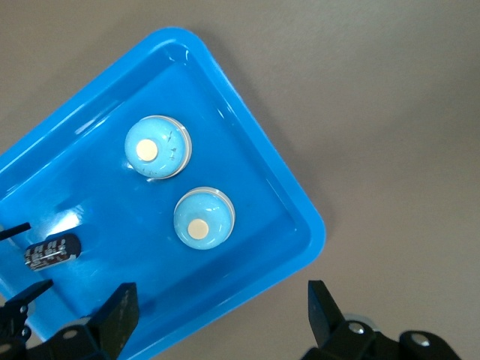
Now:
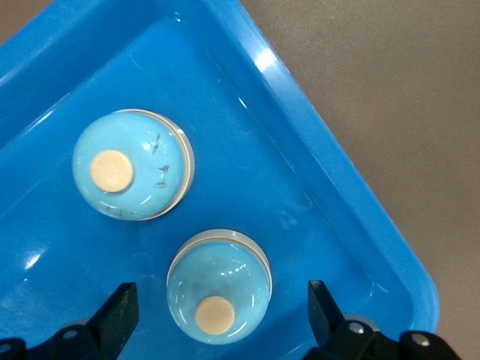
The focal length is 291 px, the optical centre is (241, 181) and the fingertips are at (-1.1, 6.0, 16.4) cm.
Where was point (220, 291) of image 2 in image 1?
[202, 217]
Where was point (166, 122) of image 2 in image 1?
[175, 123]
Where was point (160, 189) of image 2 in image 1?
[171, 161]
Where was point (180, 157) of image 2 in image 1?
[182, 143]
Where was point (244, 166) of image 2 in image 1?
[221, 152]
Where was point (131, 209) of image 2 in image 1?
[155, 171]
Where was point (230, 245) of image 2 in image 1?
[210, 194]
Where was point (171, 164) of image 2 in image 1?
[177, 147]
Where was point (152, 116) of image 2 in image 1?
[168, 120]
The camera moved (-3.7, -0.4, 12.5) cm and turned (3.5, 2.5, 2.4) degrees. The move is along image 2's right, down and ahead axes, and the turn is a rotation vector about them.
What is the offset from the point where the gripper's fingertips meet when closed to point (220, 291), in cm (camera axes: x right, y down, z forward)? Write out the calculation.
Same point in image 1: (202, 217)
Lens distortion: small
Corrected for the turn = (202, 217) rotated by (-3.5, -2.5, -2.4) degrees = (190, 237)
Parallax in y = 237 − 291 = -54 px
Pixels from centre = 237 − 181 = 56 px
Depth = (focal length × move down − pixels from centre × move ahead) ÷ parallax = (291 × (-0.4) − 56 × 12.5) ÷ (-54) = (-116.4 − 700) ÷ (-54) = -816.4 ÷ (-54) = 15.1 cm
Right of the camera = (x − centre x) × depth ÷ focal length = (220 − 241) × 15.1 ÷ 291 = -1.1 cm
Down from the camera = (y − centre y) × depth ÷ focal length = (291 − 181) × 15.1 ÷ 291 = 5.7 cm
Offset = (right, down, depth) − fingertips = (-1.1, 5.7, 15.1) − (-1.1, 6.0, 16.4) = (0.0, -0.3, -1.3) cm
If I closed now, would that point be between the fingertips? yes
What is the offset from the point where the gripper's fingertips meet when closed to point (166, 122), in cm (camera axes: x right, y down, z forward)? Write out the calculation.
Same point in image 1: (175, 123)
Lens distortion: small
Corrected for the turn = (175, 123) rotated by (-3.5, -2.5, -2.4) degrees = (160, 144)
Parallax in y = 144 − 122 = 22 px
Pixels from centre = 144 − 181 = -37 px
Depth = (focal length × move down − pixels from centre × move ahead) ÷ parallax = (291 × (-0.4) − (-37) × 12.5) ÷ 22 = (-116.4 − (-462.5)) ÷ 22 = 346.1 ÷ 22 = 15.7 cm
Right of the camera = (x − centre x) × depth ÷ focal length = (166 − 241) × 15.7 ÷ 291 = -4.0 cm
Down from the camera = (y − centre y) × depth ÷ focal length = (122 − 181) × 15.7 ÷ 291 = -3.2 cm
Offset = (right, down, depth) − fingertips = (-4.0, -3.2, 15.7) − (-1.1, 6.0, 16.4) = (-2.9, -9.2, -0.7) cm
If I closed now, would that point be between the fingertips? no
